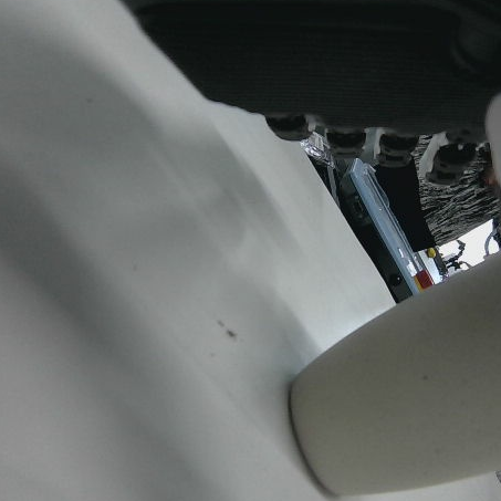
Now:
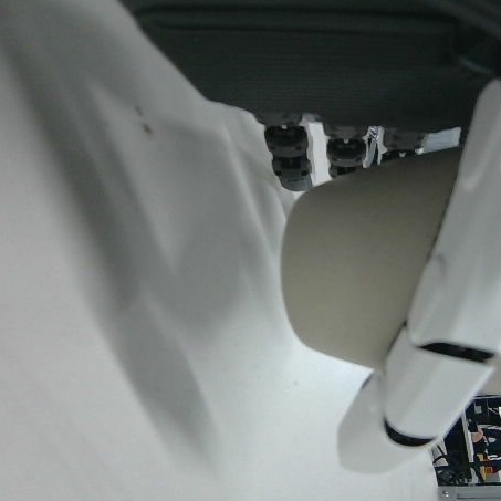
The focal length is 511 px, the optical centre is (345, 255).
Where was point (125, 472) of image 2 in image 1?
out of view
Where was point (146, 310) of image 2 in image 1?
[288, 483]
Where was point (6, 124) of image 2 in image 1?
[174, 415]
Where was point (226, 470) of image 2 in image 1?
out of view
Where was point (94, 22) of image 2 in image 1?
[173, 277]
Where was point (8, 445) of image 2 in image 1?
out of view
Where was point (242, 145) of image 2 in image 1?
[276, 282]
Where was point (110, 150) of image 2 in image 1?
[222, 374]
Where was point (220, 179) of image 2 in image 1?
[278, 328]
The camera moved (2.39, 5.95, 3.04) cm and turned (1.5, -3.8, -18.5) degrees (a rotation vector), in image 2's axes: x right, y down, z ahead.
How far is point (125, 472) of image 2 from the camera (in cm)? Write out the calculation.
Same point in image 1: out of view, so can't triangulate
Estimated depth ≈ 13.0 cm
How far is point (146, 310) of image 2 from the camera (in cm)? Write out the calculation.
Same point in image 1: (288, 483)
Lens distortion: small
Corrected for the turn = (288, 483) rotated by (-1.5, 3.8, 18.5) degrees = (250, 472)
Parallax in y = 472 - 310 = 162 px
Pixels from centre = 472 - 255 = 217 px
Depth = (focal length * move down - pixels from centre * move ahead) / parallax = (511 * 5.95 - 217 * 3.04) / 162 = (3040.45 - 659.68) / 162 = 2380.77 / 162 = 14.7 cm
